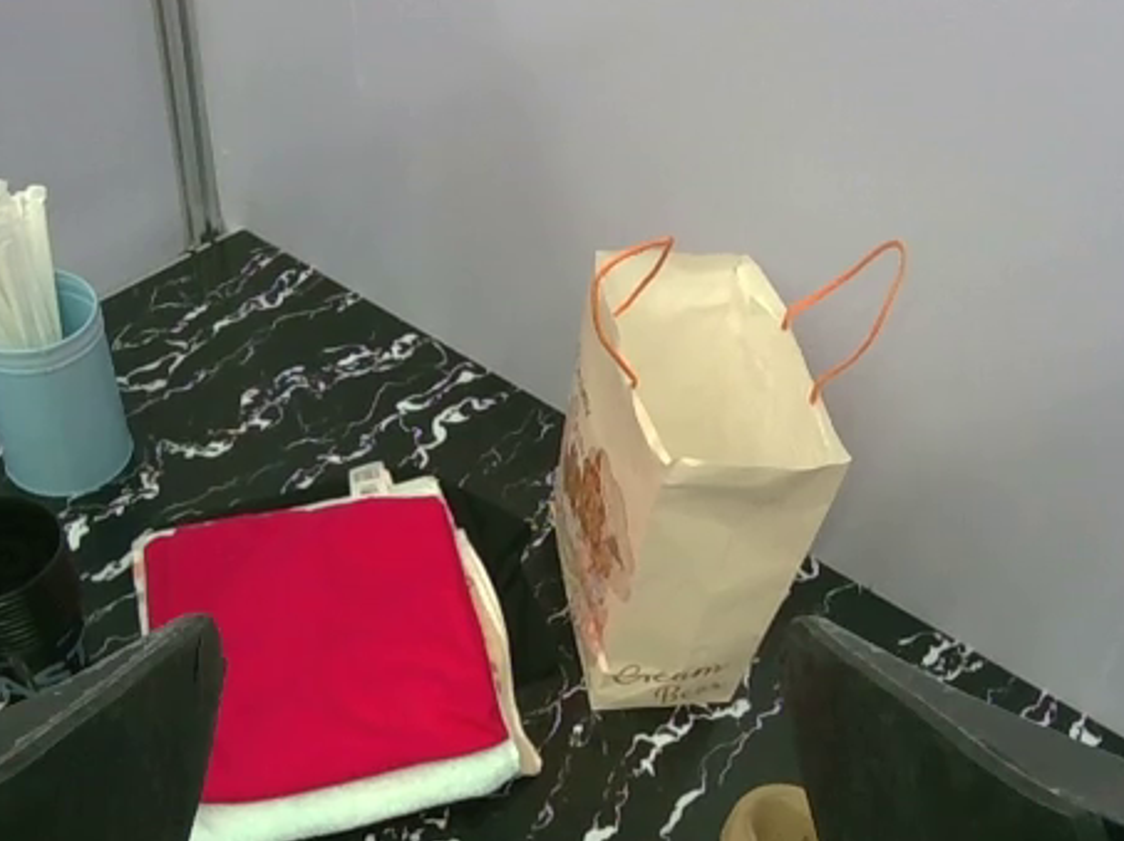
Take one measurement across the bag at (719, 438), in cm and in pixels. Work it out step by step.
True span ≈ 33.0 cm
Edges: (674, 703), (751, 258)
Apparent span = √((751 − 674)² + (703 − 258)²) = 452 px
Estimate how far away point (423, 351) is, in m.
1.005
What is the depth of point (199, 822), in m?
0.613
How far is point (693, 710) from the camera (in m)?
0.751
